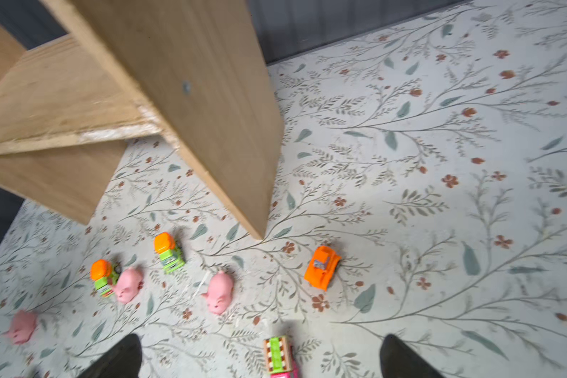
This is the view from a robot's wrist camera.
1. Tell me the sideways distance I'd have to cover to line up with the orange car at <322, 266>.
0.070 metres right
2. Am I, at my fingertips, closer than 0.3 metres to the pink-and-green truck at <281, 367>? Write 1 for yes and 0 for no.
1
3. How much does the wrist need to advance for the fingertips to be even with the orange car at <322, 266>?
About 0.151 metres
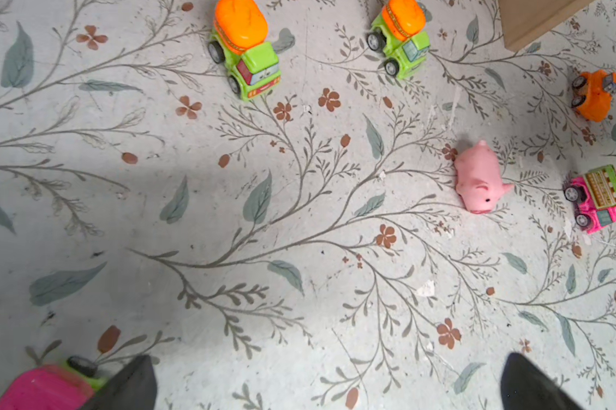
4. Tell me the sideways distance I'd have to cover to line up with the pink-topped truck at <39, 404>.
0.105 metres left
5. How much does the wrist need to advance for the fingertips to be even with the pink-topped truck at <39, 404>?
About 0.024 metres
